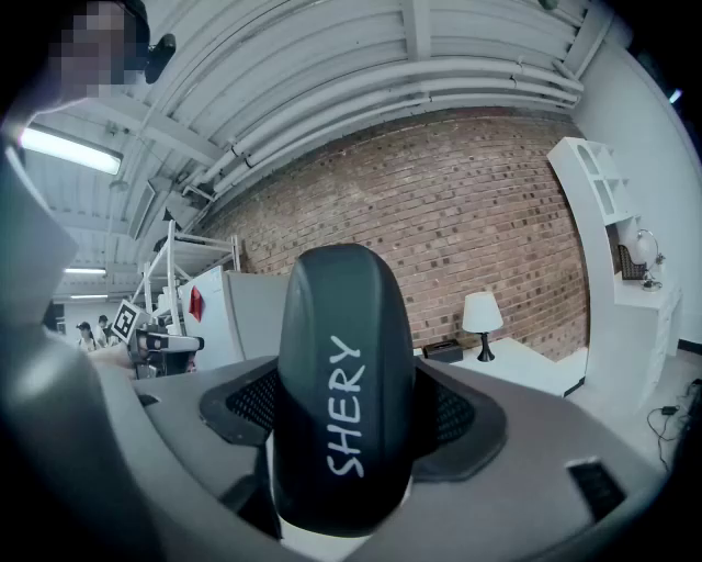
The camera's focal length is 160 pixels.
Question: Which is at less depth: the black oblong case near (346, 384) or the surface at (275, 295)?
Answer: The black oblong case near (346, 384).

